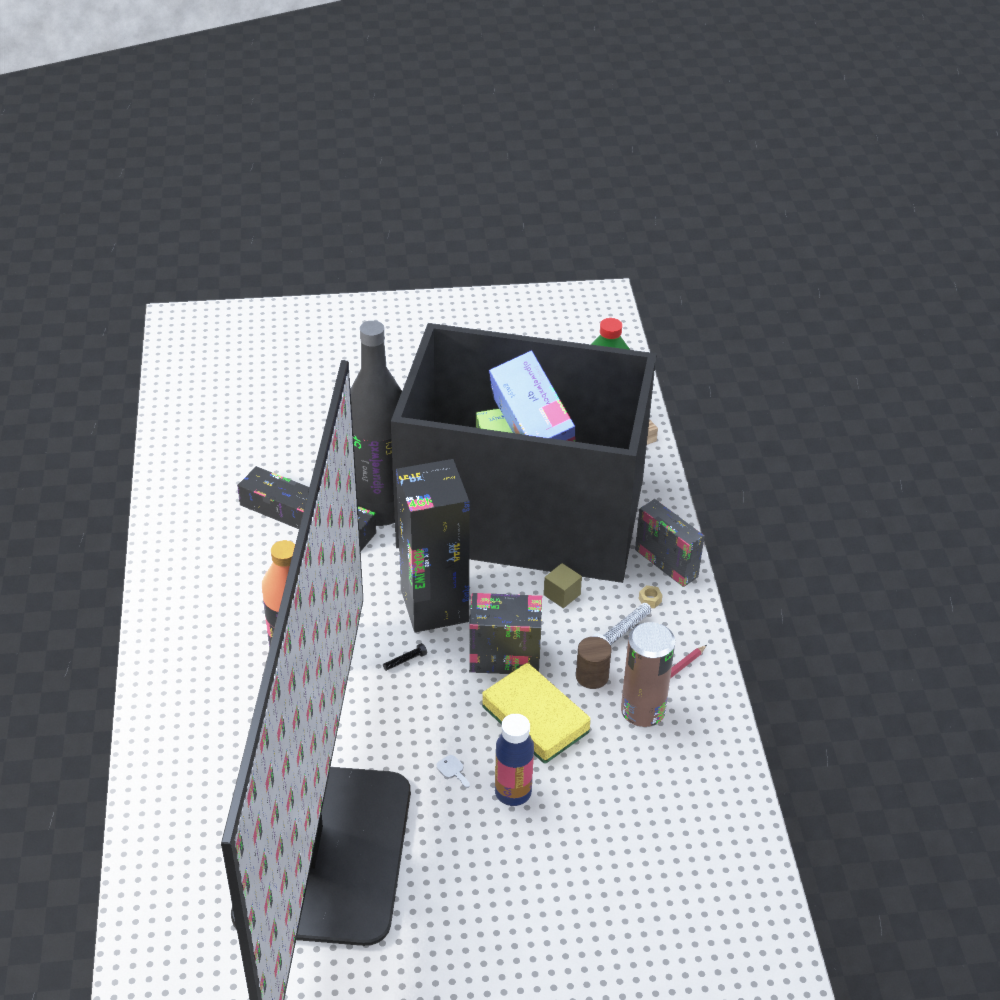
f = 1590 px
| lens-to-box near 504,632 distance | 1.9 m |
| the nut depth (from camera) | 2.0 m |
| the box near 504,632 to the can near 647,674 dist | 0.2 m |
